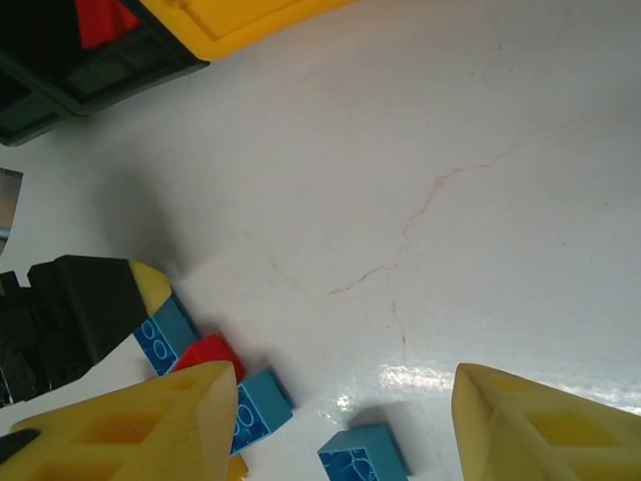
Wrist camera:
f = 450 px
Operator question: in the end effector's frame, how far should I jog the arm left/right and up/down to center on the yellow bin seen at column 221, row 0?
Left: 5.0 cm, up: 7.3 cm.
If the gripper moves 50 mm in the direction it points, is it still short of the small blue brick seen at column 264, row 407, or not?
Yep.
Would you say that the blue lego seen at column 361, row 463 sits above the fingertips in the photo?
Nope.
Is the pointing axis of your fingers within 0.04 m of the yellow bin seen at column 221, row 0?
Nope.
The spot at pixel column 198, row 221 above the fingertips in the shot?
Yep.
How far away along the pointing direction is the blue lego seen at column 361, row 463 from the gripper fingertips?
7.4 cm.
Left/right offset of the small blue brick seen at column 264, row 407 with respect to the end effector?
Left: 4.3 cm.
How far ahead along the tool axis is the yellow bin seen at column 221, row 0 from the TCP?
13.0 cm.
